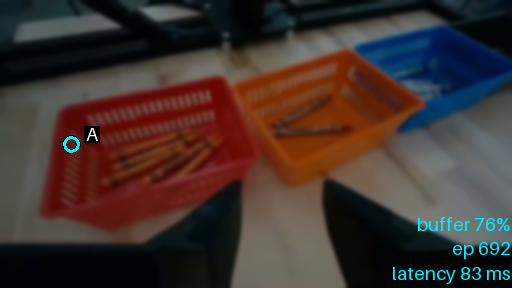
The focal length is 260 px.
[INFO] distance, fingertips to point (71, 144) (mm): 204
